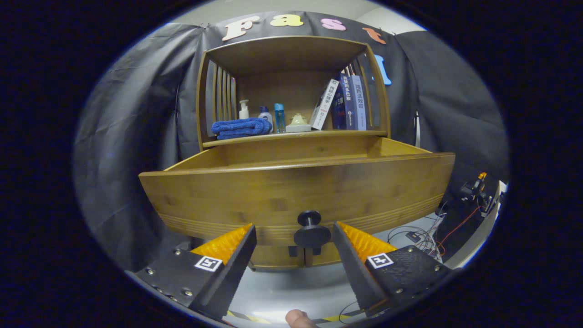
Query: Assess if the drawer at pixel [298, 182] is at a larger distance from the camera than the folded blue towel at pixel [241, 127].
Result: no
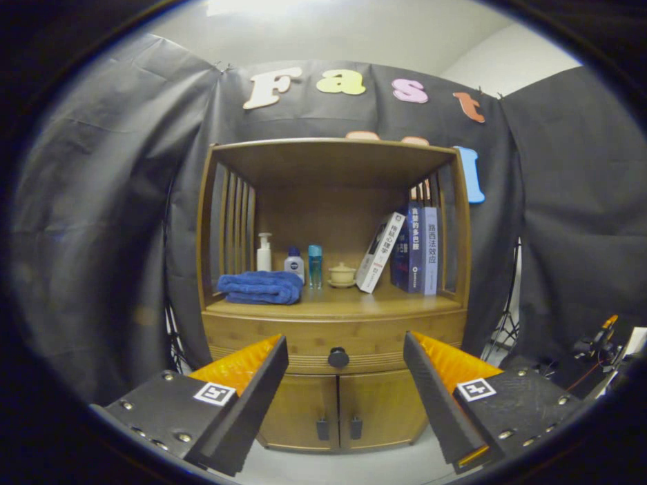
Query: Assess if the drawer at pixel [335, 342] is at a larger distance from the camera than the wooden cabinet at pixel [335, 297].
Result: no
